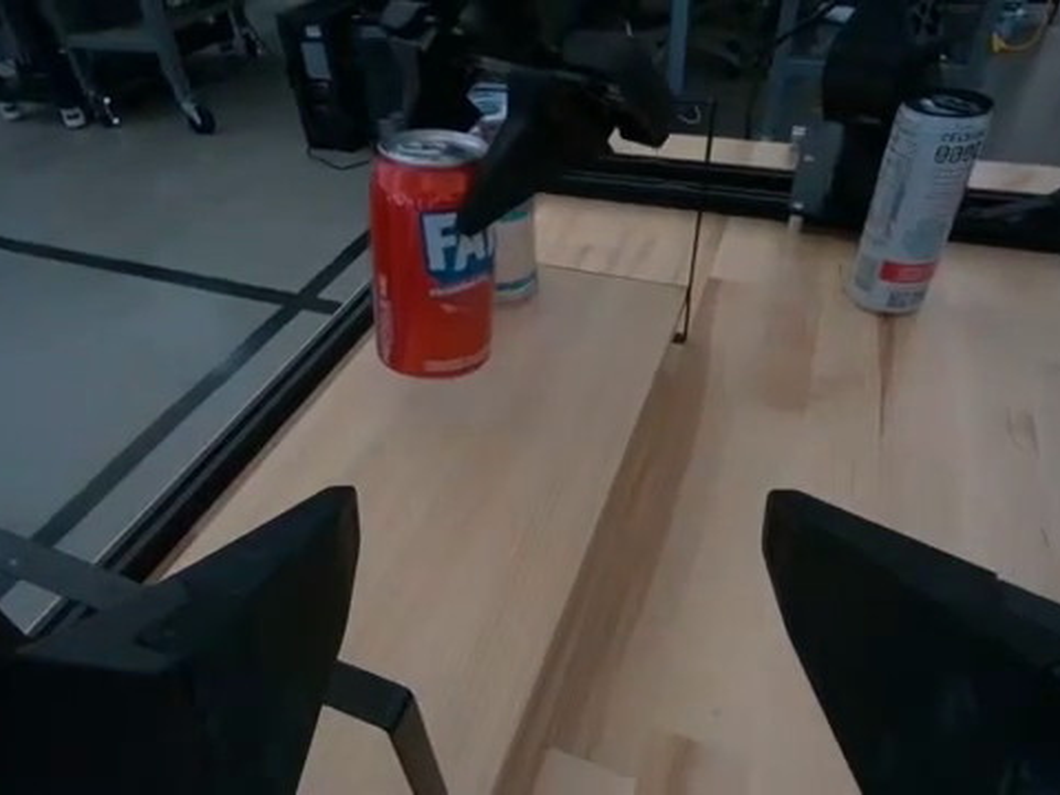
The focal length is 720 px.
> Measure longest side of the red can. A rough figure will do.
Around 13 cm long.
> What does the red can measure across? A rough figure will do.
6 cm
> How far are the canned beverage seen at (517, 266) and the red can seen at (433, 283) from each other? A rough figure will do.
I get 15 cm.
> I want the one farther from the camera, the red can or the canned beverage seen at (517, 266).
It would be the canned beverage.
